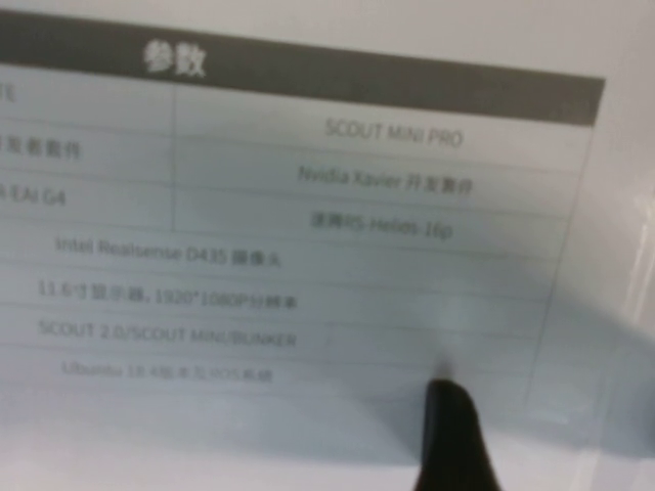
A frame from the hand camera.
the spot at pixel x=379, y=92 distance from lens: 4 in.
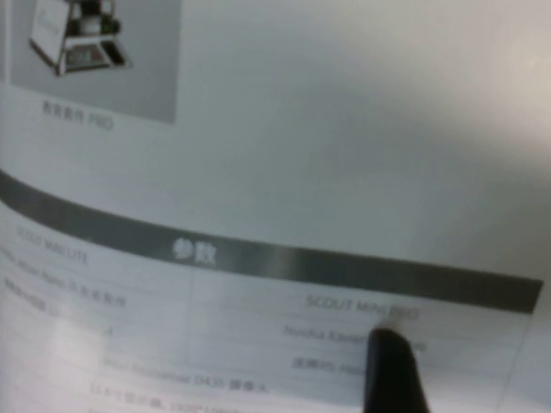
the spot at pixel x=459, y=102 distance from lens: 4 in.
